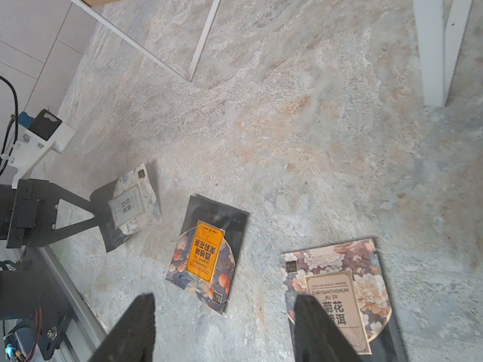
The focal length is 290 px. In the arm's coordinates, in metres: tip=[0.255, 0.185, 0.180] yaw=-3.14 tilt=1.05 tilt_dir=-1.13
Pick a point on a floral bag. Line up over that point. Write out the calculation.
Floral bag: pixel (339, 298)
Where the gripper would land: (356, 297)
Error right in the picture ≈ -0.013 m
Error up in the picture ≈ -0.001 m
Picture right, in the arm's axes = (cos(yaw), sin(yaw)) = (cos(-3.14), sin(-3.14)) = (-1.000, -0.002)
Picture up, in the arm's axes = (-sin(yaw), cos(yaw)) = (0.002, -1.000)
Move = error right * picture right + error up * picture up = -0.013 * (-1.000, -0.002) + (-0.001) * (0.002, -1.000) = (0.013, 0.001) m
Goal = tip + move = (0.255, 0.185) + (0.013, 0.001) = (0.268, 0.186) m
Length of the move = sqrt(0.013^2 + 0.001^2) = 0.013 m
Lined up before moving (within 0.02 m)? 0.013 < 0.02, so yes
